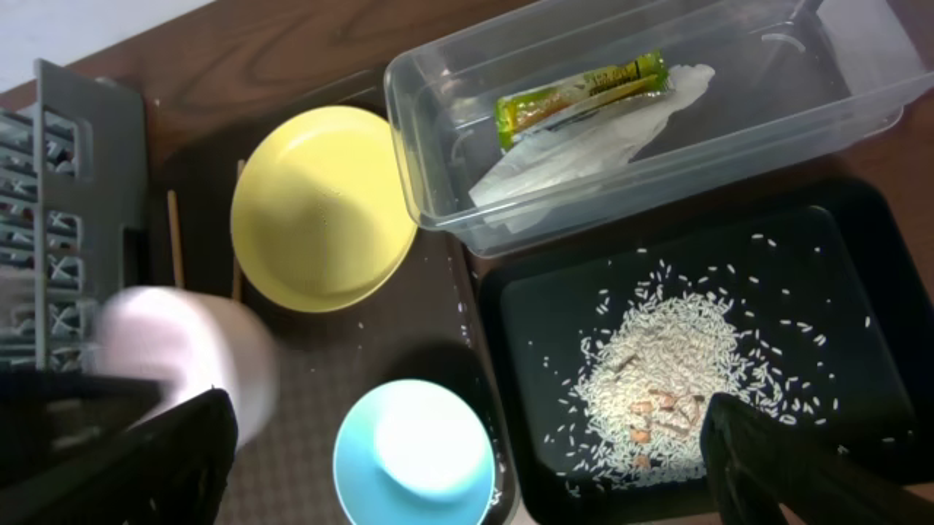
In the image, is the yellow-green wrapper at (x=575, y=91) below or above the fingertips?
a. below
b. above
b
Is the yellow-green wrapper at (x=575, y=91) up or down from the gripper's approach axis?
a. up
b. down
a
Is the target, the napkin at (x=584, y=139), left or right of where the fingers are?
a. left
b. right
b
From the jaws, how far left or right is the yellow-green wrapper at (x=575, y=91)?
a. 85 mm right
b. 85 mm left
a
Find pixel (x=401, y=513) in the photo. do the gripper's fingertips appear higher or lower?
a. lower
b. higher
b
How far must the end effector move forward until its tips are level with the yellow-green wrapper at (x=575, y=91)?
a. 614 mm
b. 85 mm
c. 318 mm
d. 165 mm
c
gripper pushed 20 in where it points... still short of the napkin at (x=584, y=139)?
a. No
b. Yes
a
